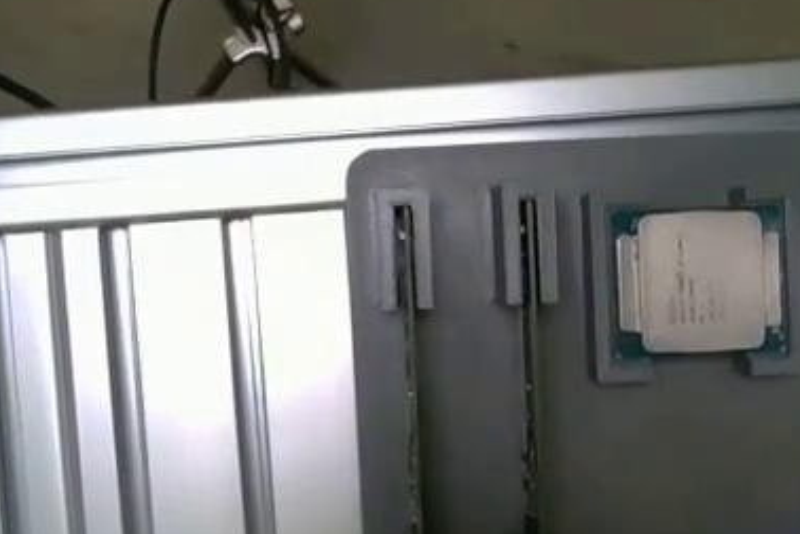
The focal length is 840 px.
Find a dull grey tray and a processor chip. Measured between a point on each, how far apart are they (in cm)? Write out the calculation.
Dull grey tray: pixel (703, 475), depth: about 26.3 cm
Processor chip: pixel (697, 272), depth: about 24.8 cm
Difference across the image: about 6.5 cm
Depth difference = 26.3 - 24.8 = 1.5 cm
Distance = sqrt(difference across the image^2 + depth difference^2) = sqrt(6.5^2 + 1.5^2) = 6.7 cm
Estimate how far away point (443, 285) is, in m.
0.259
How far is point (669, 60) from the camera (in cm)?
112.7
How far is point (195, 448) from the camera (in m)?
0.271
